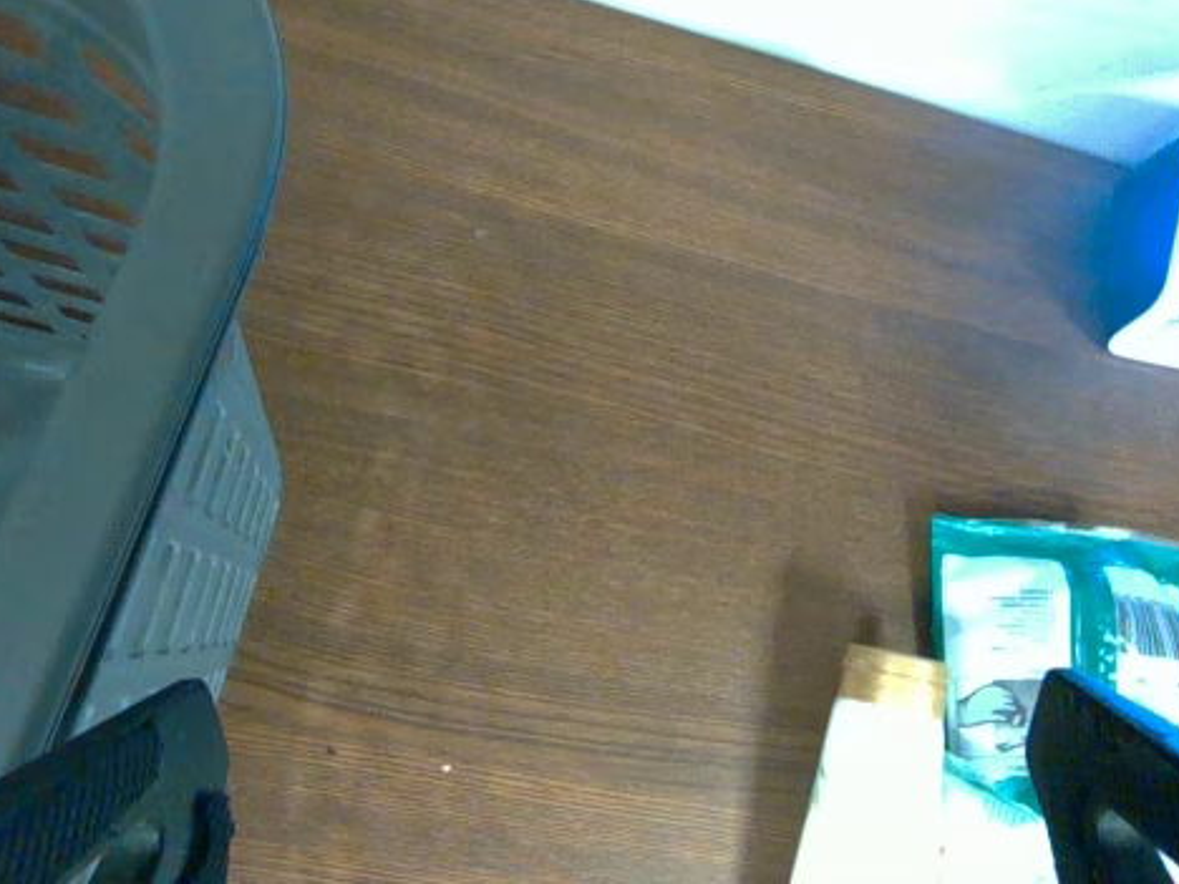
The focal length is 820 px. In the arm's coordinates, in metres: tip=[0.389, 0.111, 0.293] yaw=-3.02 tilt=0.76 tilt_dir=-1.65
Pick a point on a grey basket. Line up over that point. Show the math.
Grey basket: pixel (56, 104)
Going straight down, the gripper lands at: (508, 684)
Error right in the picture ≈ -0.129 m
Error up in the picture ≈ 0.141 m
Picture right, in the arm's axes = (cos(yaw), sin(yaw)) = (cos(-3.02), sin(-3.02)) = (-0.993, -0.121)
Picture up, in the arm's axes = (-sin(yaw), cos(yaw)) = (0.121, -0.993)
Move = error right × picture right + error up × picture up = -0.129 × (-0.993, -0.121) + 0.141 × (0.121, -0.993) = (0.145, -0.124) m
Goal = tip + move = (0.389, 0.111) + (0.145, -0.124) = (0.534, -0.013) m
Length of the move = √(0.145² + (-0.124)²) = 0.191 m
Lined up before the move (within 0.02 m)? 0.191 ≥ 0.02, so no
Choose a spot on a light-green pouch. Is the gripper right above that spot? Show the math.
Light-green pouch: pixel (1059, 595)
Going straight down, the gripper lands at: (508, 684)
Error right in the picture ≈ 0.273 m
Error up in the picture ≈ 0.045 m
Picture right, in the arm's axes = (cos(yaw), sin(yaw)) = (cos(-3.02), sin(-3.02)) = (-0.993, -0.121)
Picture up, in the arm's axes = (-sin(yaw), cos(yaw)) = (0.121, -0.993)
Move = error right × picture right + error up × picture up = 0.273 × (-0.993, -0.121) + 0.045 × (0.121, -0.993) = (-0.266, -0.078) m
Goal = tip + move = (0.389, 0.111) + (-0.266, -0.078) = (0.123, 0.033) m
Length of the move = √((-0.266)² + (-0.078)²) = 0.277 m
Lined up (within 0.02 m)? 0.277 ≥ 0.02, so no
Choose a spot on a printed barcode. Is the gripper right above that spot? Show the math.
Printed barcode: pixel (1147, 620)
Going straight down, the gripper lands at: (508, 684)
Error right in the picture ≈ 0.312 m
Error up in the picture ≈ 0.032 m
Picture right, in the arm's axes = (cos(yaw), sin(yaw)) = (cos(-3.02), sin(-3.02)) = (-0.993, -0.121)
Picture up, in the arm's axes = (-sin(yaw), cos(yaw)) = (0.121, -0.993)
Move = error right × picture right + error up × picture up = 0.312 × (-0.993, -0.121) + 0.032 × (0.121, -0.993) = (-0.306, -0.070) m
Goal = tip + move = (0.389, 0.111) + (-0.306, -0.070) = (0.083, 0.041) m
Length of the move = √((-0.306)² + (-0.070)²) = 0.314 m
Lined up (within 0.02 m)? 0.314 ≥ 0.02, so no
